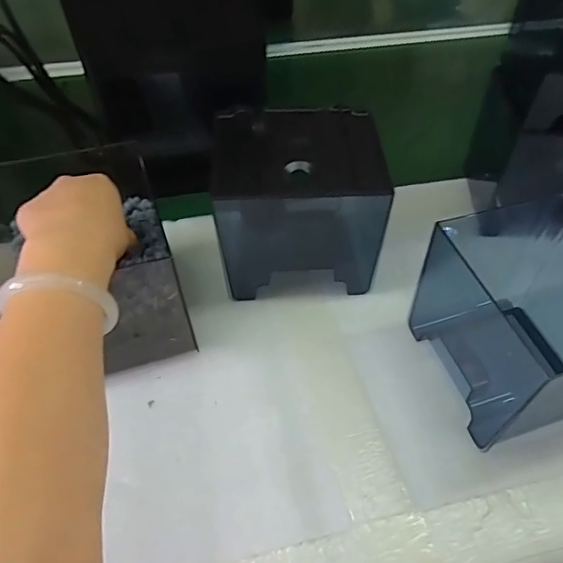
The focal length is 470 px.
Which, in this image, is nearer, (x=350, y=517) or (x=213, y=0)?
(x=350, y=517)

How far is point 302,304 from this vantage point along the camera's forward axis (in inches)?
20.03

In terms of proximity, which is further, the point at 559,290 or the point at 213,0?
the point at 213,0

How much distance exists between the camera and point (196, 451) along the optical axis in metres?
0.409

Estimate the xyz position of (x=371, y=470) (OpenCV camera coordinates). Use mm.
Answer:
(77, 161, 385)

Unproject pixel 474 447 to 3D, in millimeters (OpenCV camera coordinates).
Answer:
(172, 148, 398)

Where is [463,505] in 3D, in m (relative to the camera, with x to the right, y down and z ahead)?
(0.150, 0.185, 0.364)

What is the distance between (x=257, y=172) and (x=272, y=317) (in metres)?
0.149

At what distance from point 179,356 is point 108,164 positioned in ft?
0.854

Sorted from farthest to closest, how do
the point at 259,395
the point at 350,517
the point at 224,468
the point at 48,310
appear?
the point at 259,395 → the point at 224,468 → the point at 350,517 → the point at 48,310

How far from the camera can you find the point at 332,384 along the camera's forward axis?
450 millimetres

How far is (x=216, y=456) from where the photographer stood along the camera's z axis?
16.01 inches

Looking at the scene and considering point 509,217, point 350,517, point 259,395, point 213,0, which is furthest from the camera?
point 213,0

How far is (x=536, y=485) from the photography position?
1.230 feet

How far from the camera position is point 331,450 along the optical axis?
1.315 ft

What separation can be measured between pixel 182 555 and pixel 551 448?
13.16 inches

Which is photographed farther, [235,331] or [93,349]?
[235,331]

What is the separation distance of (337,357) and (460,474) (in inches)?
6.24

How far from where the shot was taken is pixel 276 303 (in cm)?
50.8

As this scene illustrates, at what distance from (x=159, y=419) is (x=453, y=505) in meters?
0.266

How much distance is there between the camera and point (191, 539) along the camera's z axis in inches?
14.11

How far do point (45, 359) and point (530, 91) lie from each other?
468mm

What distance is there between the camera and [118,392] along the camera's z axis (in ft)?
1.442
